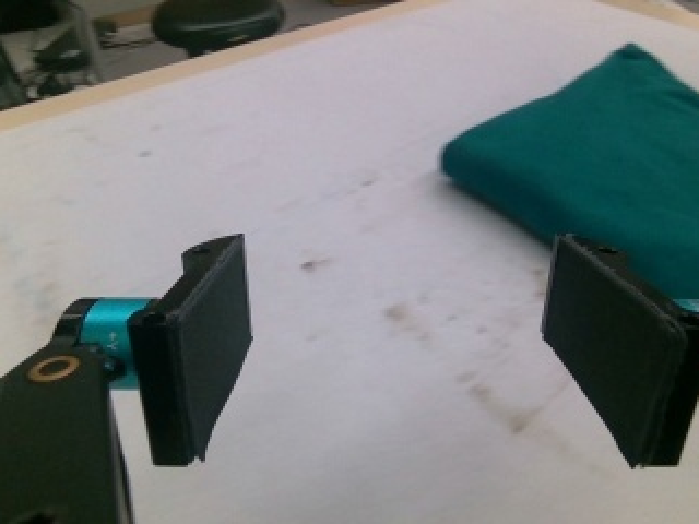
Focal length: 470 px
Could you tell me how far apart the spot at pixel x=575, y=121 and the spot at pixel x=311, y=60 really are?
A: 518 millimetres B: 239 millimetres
B
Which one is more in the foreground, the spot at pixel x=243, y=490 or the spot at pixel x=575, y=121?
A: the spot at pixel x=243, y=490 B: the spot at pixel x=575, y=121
A
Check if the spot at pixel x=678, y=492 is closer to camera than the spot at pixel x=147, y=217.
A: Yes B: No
A
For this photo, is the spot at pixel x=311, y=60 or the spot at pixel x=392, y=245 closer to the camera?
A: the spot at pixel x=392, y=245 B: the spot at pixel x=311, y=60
A
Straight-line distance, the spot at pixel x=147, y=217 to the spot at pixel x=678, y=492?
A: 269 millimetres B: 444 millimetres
A
